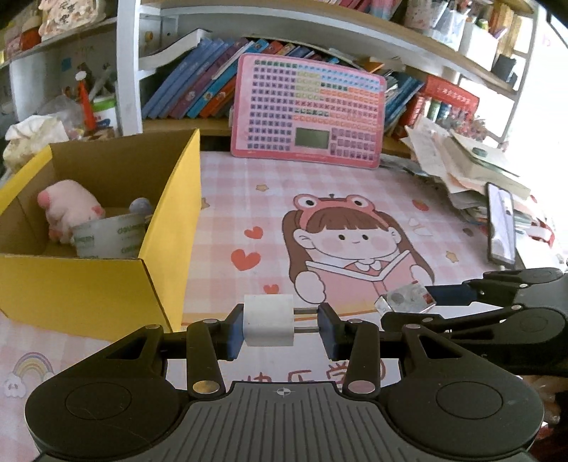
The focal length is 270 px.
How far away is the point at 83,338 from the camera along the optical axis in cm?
19.6

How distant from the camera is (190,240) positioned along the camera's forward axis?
29.3cm

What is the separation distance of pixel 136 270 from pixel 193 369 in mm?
97

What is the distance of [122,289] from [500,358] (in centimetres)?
22.6

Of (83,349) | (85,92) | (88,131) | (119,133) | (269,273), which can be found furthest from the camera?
(119,133)

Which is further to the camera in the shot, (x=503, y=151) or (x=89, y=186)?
(x=503, y=151)

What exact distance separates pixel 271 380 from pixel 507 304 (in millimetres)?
208

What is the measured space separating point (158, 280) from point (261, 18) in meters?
0.706

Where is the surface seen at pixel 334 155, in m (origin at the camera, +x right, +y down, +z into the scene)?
(0.102, -0.185, 0.520)

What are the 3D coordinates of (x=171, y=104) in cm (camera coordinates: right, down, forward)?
(-25.4, -31.5, 49.5)

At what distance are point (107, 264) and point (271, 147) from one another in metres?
0.423

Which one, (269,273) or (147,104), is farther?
(147,104)

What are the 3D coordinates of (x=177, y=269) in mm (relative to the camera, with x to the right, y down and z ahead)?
(-96, 21, 222)

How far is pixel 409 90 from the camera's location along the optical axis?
0.525 m

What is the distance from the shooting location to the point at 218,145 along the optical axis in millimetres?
531

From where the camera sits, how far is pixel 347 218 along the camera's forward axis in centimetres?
39.5

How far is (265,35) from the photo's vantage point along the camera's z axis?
1.770ft

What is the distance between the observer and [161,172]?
1.018 ft

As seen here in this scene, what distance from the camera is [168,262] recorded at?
0.192 meters

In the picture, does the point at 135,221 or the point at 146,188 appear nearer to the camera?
the point at 135,221

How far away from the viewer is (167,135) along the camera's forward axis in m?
0.281

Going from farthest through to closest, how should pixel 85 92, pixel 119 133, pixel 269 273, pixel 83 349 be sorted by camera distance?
pixel 119 133 > pixel 85 92 > pixel 269 273 > pixel 83 349

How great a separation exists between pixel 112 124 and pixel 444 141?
30.56 inches
